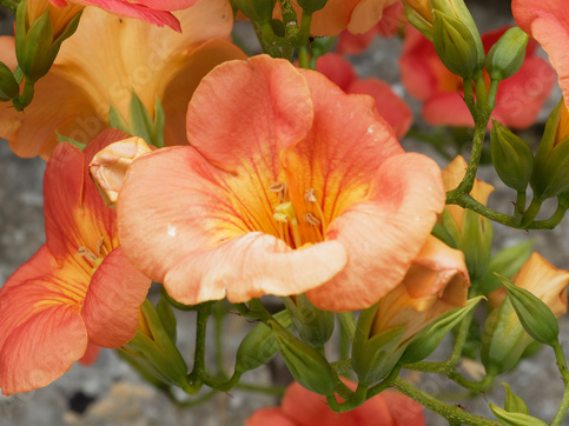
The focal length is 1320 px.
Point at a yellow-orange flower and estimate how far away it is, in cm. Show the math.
Location: (279, 194)
Edges: (121, 197), (442, 192)
Span in pixels = sqrt((442 - 121)^2 + (197 - 192)^2) = 321 px
Physical span: about 7.0 cm
Distance = focal length * physical span / span in pixels = 1320 * 7.0 / 321 = 28.8 cm
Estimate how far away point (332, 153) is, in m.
0.301
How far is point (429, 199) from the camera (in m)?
0.278
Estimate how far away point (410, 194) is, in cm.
27.9
